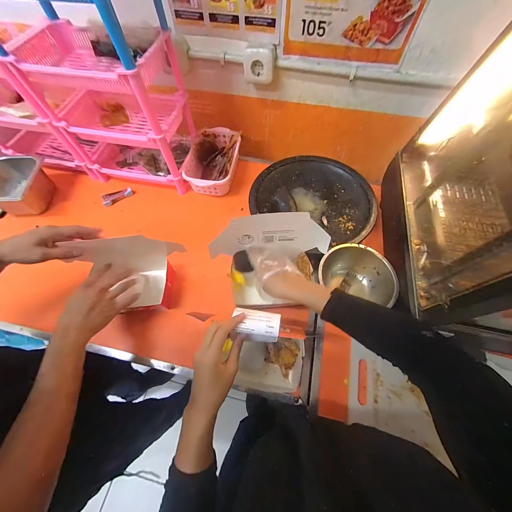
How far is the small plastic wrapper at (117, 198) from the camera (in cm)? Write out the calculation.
Edge pixels: (102, 201), (134, 192)
True span ≈ 10.5 cm
Span in the image = sqrt((134 - 102)^2 + (201 - 192)^2) = 33 px
Focal length ≈ 230 px
Distance = focal length * true span / span in the image = 230 * 10.5 / 33 = 73.2 cm
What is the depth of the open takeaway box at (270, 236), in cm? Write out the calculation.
Edge pixels: (208, 248), (328, 248)
True span ≈ 27.4 cm
Span in the image = 328 - 208 = 120 px
Distance = focal length * true span / span in the image = 230 * 27.4 / 120 = 52.5 cm
